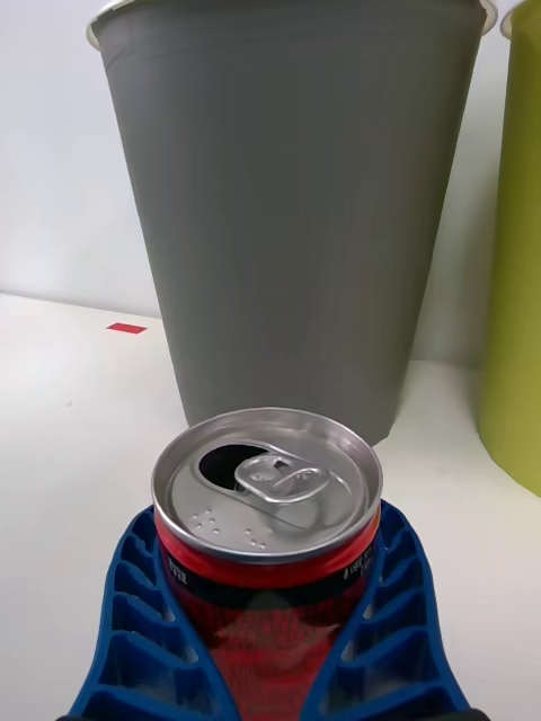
Measured from the camera, point (479, 338) is 0.379 m away.
The camera sees point (478, 113) at a depth of 0.315 m.
In camera coordinates, point (97, 83) has a depth of 0.435 m.
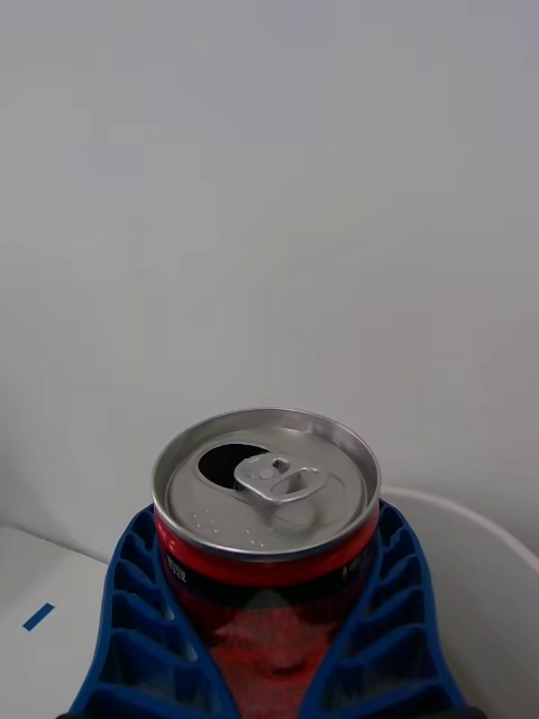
Measured from the camera, point (207, 45) is 0.282 m away.
The camera sees point (202, 265) at a depth of 0.348 m.
In camera coordinates, point (442, 518) has a depth of 0.280 m.
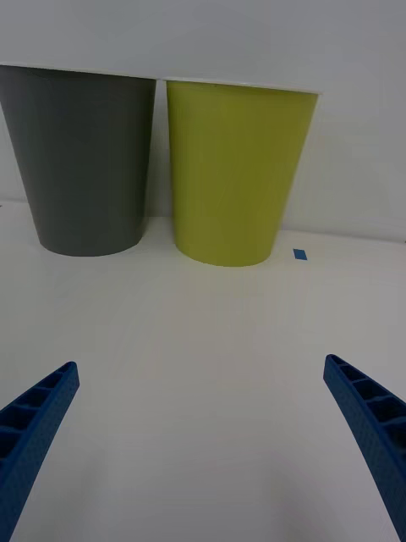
Measured from the camera, point (134, 9) is 0.472 m away.
The camera sees point (267, 358) at a depth of 0.319 m.
In camera coordinates, point (87, 481) has a depth of 0.207 m.
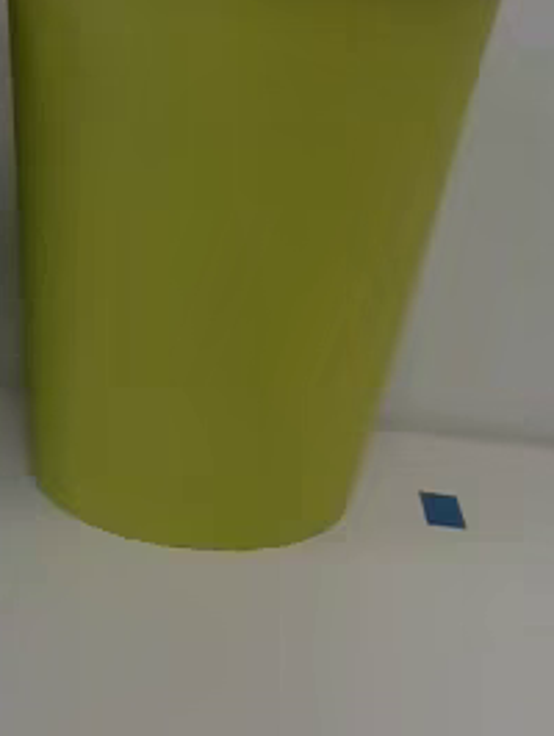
Measured from the camera, point (369, 510) is 0.535 m away.
The camera sees point (397, 222) at a depth of 0.443 m.
In camera coordinates, point (444, 20) has a depth of 0.409 m.
